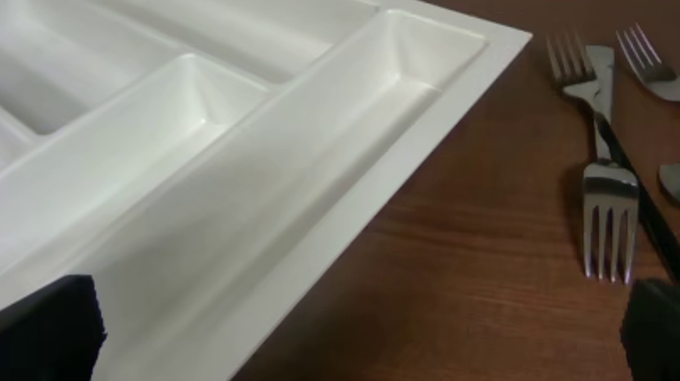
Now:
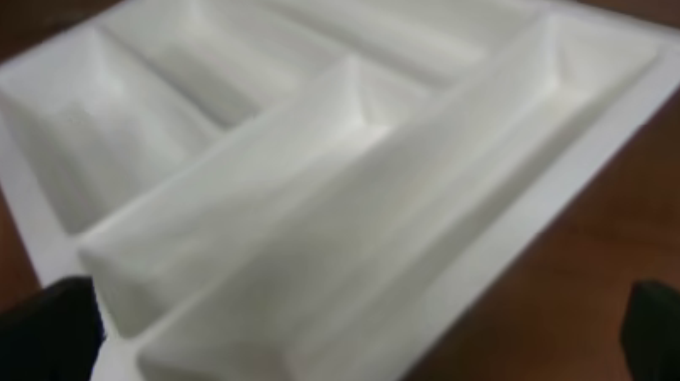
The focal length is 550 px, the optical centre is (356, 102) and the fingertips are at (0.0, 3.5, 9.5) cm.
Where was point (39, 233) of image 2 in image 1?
out of view
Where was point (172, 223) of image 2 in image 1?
out of view
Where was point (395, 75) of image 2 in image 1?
[234, 71]
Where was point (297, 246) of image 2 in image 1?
[125, 259]
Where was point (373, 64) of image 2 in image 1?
[213, 62]
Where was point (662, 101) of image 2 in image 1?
[486, 90]
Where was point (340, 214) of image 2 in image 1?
[174, 220]
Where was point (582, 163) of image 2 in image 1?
[412, 149]
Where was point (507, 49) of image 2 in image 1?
[346, 43]
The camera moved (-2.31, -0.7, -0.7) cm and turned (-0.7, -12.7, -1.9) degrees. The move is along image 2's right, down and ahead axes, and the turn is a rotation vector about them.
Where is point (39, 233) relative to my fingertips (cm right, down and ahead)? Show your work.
In image 1: out of view, so can't triangulate
Depth by eye ≈ 29.1 cm
Right of the camera = (x − centre x) × depth ÷ focal length = (39 − 356) × 29.1 ÷ 550 = -16.8 cm
Down from the camera = (y − centre y) × depth ÷ focal length = (233 − 102) × 29.1 ÷ 550 = 6.9 cm
From the fingertips = (right, down, depth) − fingertips = (-16.8, 6.9, 29.1) − (0.0, 3.5, 9.5) = (-16.8, 3.4, 19.6) cm
Between the fingers? no
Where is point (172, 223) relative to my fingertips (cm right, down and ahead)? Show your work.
In image 1: out of view, so can't triangulate
Depth by eye ≈ 31.4 cm
Right of the camera = (x − centre x) × depth ÷ focal length = (172 − 356) × 31.4 ÷ 550 = -10.5 cm
Down from the camera = (y − centre y) × depth ÷ focal length = (223 − 102) × 31.4 ÷ 550 = 6.9 cm
From the fingertips = (right, down, depth) − fingertips = (-10.5, 6.9, 31.4) − (0.0, 3.5, 9.5) = (-10.5, 3.4, 21.9) cm
Between the fingers? no
